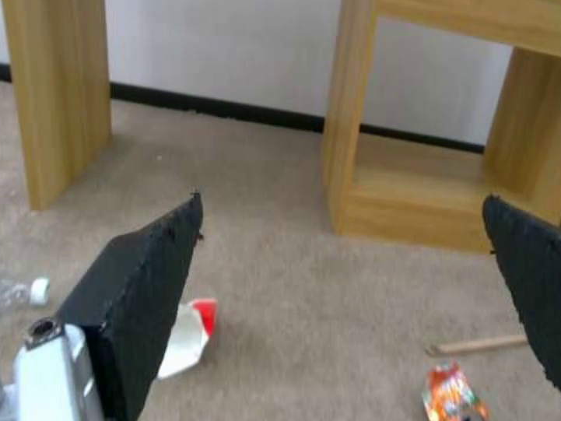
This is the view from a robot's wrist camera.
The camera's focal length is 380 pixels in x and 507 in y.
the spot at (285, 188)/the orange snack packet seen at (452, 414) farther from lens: the spot at (285, 188)
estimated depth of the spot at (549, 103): 930 mm
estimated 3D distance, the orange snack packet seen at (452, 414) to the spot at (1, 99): 1414 mm
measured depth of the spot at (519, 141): 1040 mm
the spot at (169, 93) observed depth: 1370 mm
